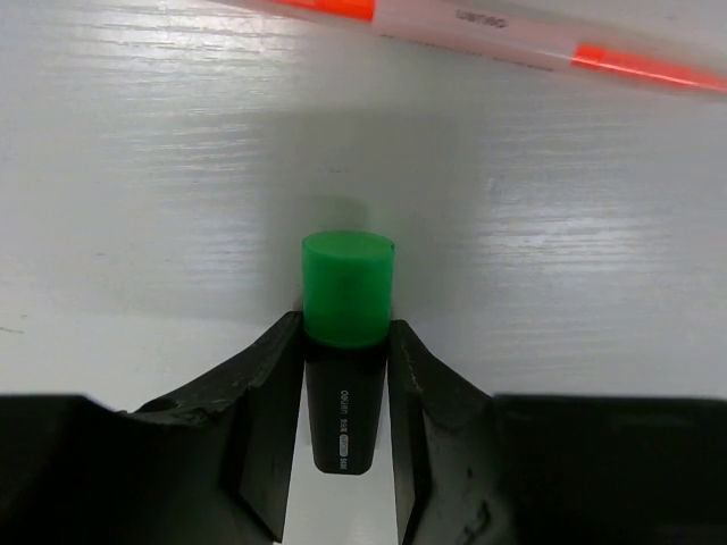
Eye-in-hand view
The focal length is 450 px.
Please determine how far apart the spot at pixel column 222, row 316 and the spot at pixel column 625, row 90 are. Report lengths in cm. 13.7 cm
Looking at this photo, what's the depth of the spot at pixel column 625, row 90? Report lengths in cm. 11.7 cm
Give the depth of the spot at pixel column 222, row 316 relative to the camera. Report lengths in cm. 14.9 cm
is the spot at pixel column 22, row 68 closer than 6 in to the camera Yes
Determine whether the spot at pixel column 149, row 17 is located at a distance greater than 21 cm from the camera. No
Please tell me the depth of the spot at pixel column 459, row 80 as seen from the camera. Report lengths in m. 0.114 m
